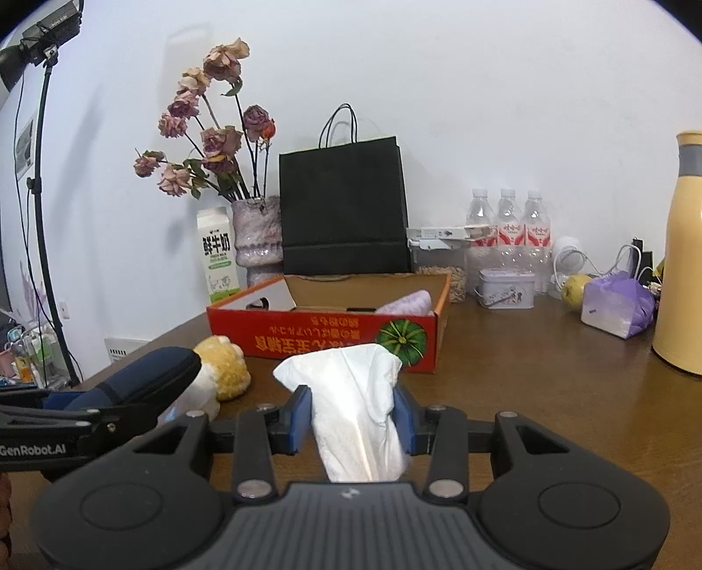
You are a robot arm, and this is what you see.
Comparing how far the surface at (x=276, y=331) and the surface at (x=567, y=118) are from the camera, the nearer is the surface at (x=276, y=331).
The surface at (x=288, y=149) is at a depth of 69.6cm.
Of the surface at (x=147, y=453) and the surface at (x=300, y=48), the shallower in depth is the surface at (x=147, y=453).
Along the camera's viewing axis, the surface at (x=338, y=518) is 4.8cm out.
Taking depth into account, the surface at (x=345, y=84) and the surface at (x=338, y=518) are 80.2cm apart.
